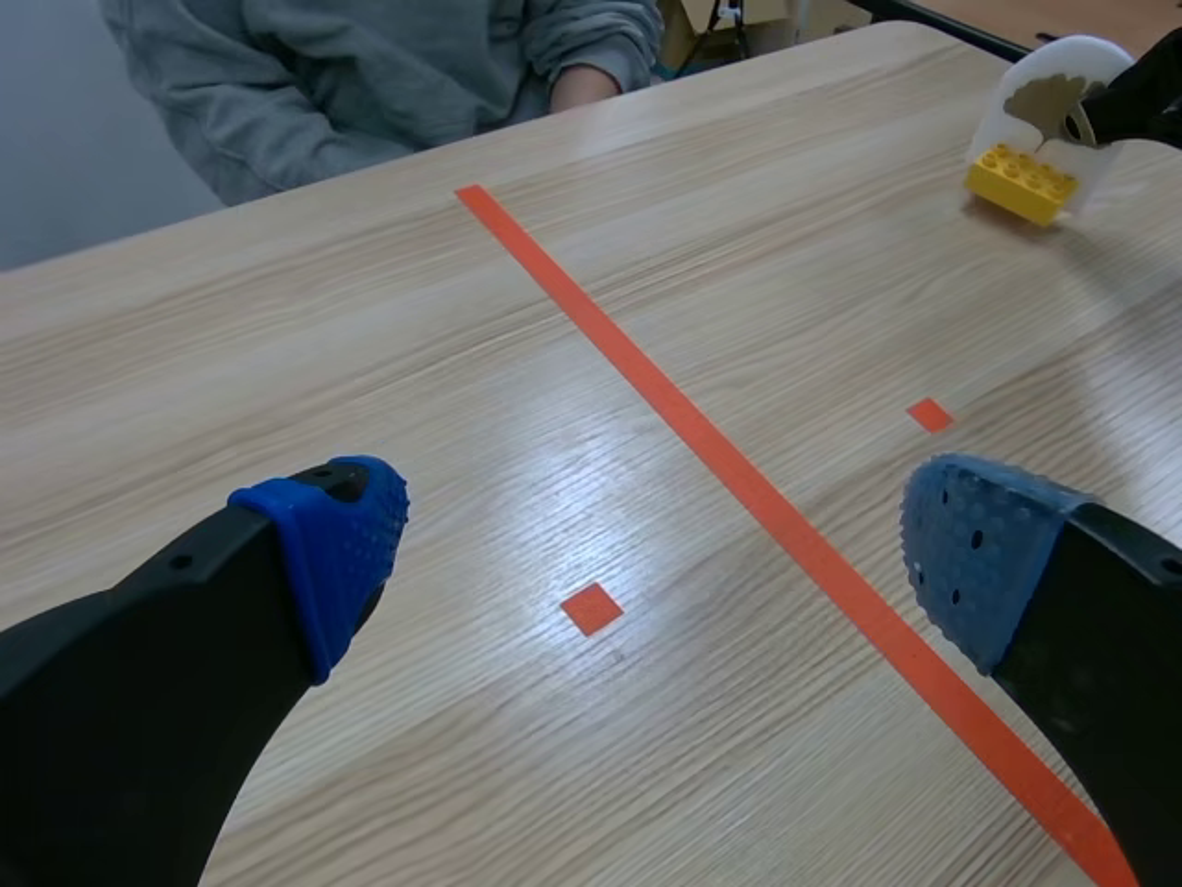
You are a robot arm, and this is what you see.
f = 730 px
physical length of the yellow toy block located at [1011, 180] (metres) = 0.062
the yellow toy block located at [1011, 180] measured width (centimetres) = 3.5
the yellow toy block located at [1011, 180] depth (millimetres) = 486
